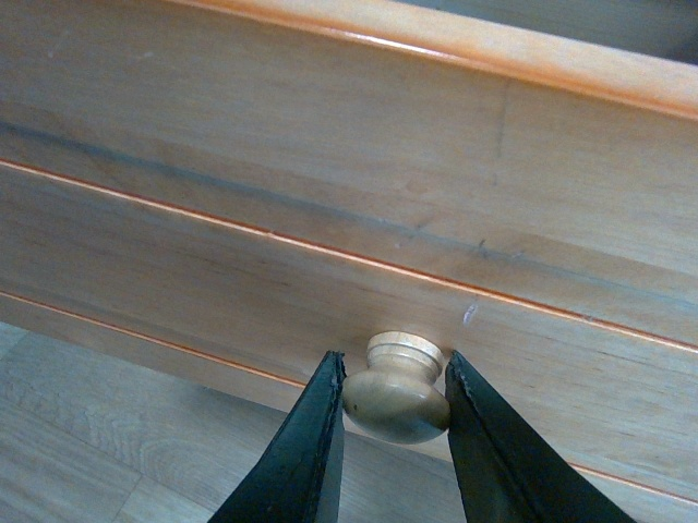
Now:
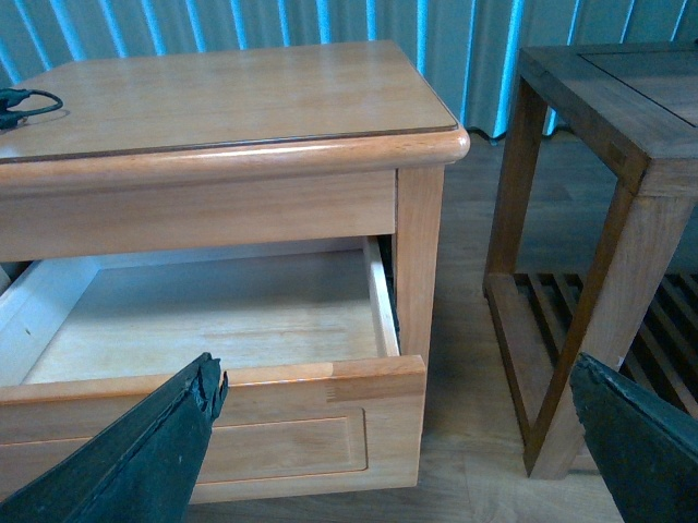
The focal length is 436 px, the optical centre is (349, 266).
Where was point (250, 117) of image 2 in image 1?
out of view
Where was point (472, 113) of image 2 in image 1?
out of view
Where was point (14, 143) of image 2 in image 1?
out of view
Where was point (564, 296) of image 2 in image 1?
out of view
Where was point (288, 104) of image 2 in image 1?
out of view
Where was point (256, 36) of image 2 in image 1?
out of view
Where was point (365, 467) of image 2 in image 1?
out of view
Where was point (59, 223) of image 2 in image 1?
out of view
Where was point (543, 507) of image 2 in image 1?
out of view
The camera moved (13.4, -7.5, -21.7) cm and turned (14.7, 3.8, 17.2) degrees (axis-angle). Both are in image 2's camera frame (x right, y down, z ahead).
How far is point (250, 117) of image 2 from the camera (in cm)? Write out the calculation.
Match in image 1: out of view, so can't triangulate
Depth ≈ 37.2 cm
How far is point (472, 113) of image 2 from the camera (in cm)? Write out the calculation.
Match in image 1: out of view, so can't triangulate
Depth ≈ 161.5 cm
